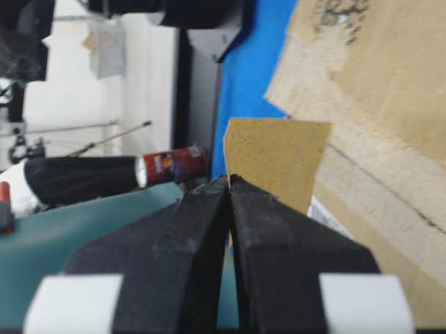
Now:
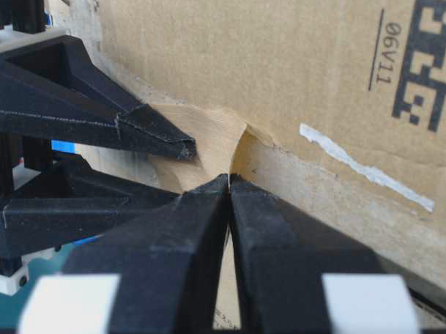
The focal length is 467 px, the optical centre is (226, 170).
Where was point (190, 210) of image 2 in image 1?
on the gripper
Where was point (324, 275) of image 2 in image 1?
on the gripper
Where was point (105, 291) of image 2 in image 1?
on the gripper
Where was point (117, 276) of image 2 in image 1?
on the gripper
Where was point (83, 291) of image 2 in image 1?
on the gripper
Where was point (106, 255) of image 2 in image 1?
on the gripper
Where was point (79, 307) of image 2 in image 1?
on the gripper
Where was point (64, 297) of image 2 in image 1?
on the gripper
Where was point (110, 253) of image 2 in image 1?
on the gripper
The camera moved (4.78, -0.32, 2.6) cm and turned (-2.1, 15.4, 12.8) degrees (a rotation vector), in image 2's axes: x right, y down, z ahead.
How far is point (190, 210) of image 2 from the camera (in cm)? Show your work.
In image 1: it moves with the camera, so can't triangulate
Depth: about 10.4 cm
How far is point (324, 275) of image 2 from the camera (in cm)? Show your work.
In image 1: it moves with the camera, so can't triangulate
Depth: about 6.9 cm
